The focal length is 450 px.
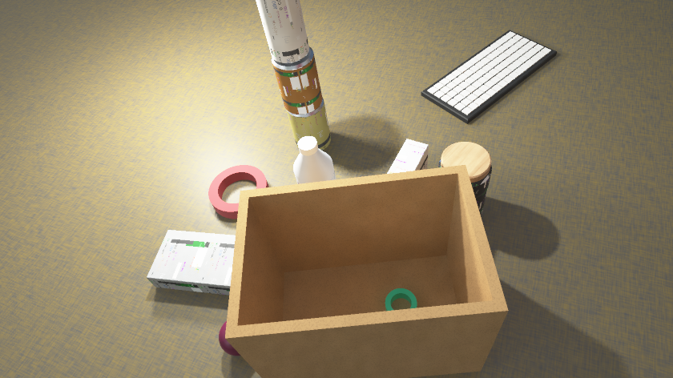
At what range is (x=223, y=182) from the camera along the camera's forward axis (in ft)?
2.925

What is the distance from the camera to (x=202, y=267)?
754mm

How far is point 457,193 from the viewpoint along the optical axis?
59.5 cm

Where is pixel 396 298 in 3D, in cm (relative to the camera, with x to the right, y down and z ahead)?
(9.5, 17.3, 71.2)

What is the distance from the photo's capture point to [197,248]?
779 mm

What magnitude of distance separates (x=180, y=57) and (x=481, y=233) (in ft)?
3.203

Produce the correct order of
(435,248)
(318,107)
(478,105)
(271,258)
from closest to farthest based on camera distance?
(271,258) → (435,248) → (318,107) → (478,105)

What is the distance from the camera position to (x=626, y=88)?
935 millimetres

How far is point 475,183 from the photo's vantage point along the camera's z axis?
27.24 inches

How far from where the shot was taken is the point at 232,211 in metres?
0.836

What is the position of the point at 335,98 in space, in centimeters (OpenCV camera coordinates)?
(-0.3, -20.7, 102.8)

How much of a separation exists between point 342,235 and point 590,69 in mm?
707

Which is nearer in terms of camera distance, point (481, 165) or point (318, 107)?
point (481, 165)

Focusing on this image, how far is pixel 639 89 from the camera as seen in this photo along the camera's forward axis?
929 mm

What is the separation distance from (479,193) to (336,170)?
295 millimetres

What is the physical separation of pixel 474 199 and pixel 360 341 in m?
0.218

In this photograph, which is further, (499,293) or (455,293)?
(455,293)

